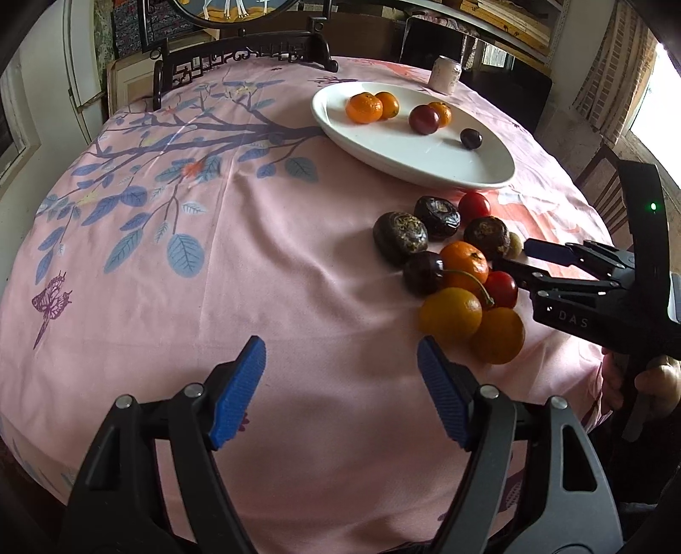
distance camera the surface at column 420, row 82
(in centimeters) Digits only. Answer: 49.1
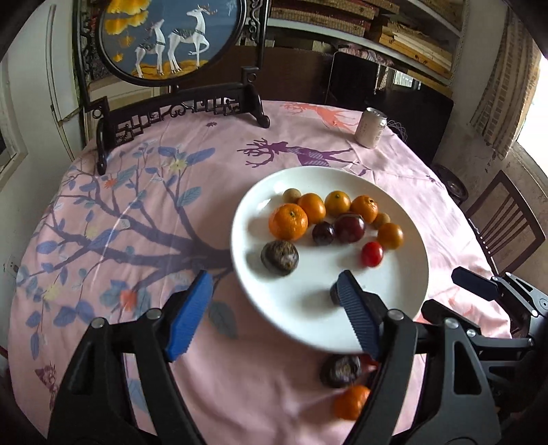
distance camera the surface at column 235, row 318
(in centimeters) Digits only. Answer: 19.0
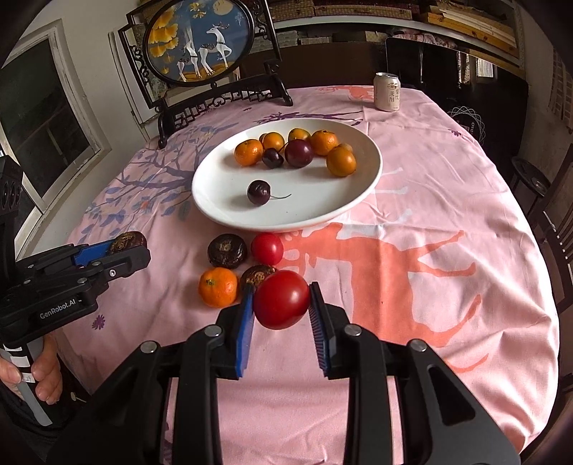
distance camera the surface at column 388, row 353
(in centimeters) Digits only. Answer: 6.6
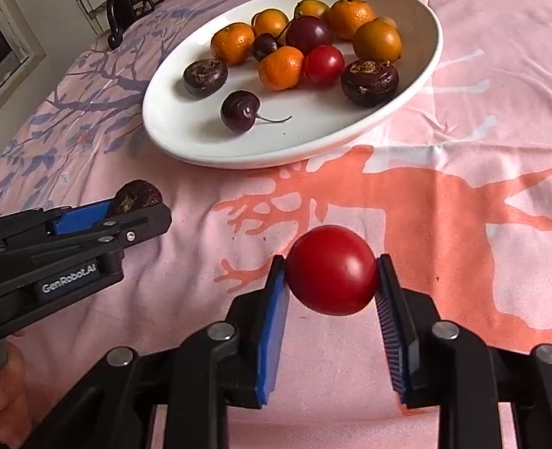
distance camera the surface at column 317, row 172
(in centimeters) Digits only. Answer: 21.7
